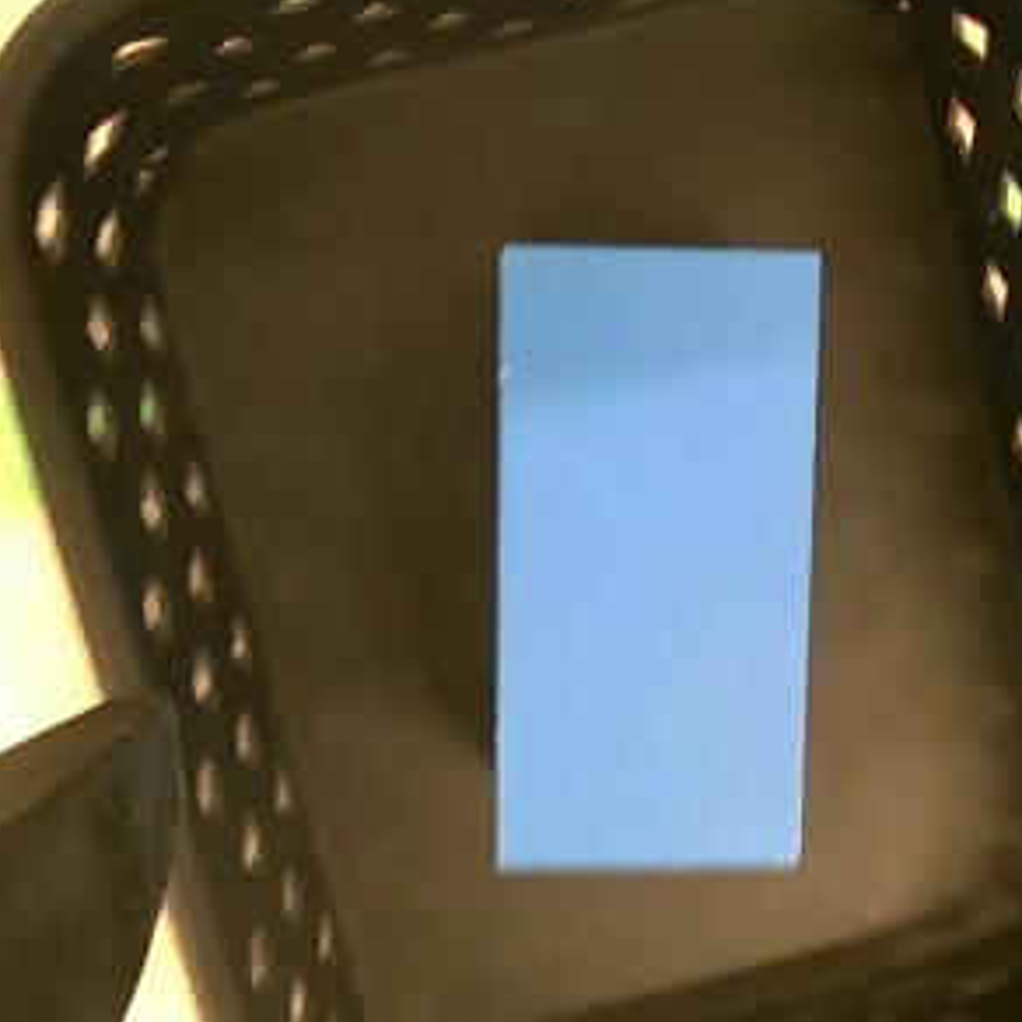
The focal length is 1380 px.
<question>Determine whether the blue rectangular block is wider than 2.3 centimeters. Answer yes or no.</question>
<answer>yes</answer>
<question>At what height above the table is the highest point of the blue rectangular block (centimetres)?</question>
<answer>4 centimeters</answer>
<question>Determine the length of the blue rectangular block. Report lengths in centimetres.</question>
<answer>8 centimeters</answer>
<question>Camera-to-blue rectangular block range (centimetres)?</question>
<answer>17 centimeters</answer>
